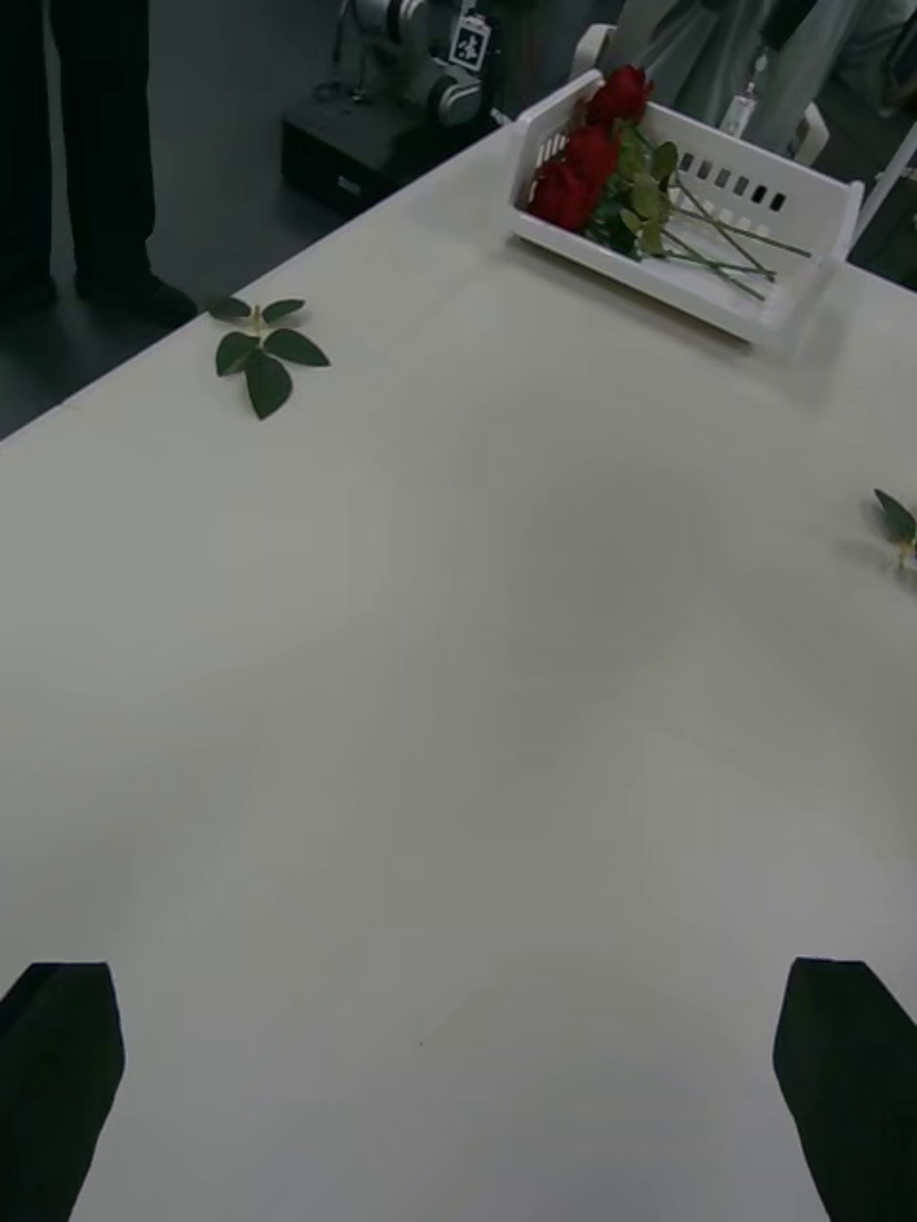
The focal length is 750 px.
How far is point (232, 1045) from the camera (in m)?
0.340
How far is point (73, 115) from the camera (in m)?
1.515
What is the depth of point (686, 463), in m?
0.678
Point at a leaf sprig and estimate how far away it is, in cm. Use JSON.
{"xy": [258, 354], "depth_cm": 63.3}
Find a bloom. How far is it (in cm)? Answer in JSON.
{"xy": [629, 96], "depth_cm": 88.4}
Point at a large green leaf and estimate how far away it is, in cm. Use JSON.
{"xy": [268, 384], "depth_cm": 61.3}
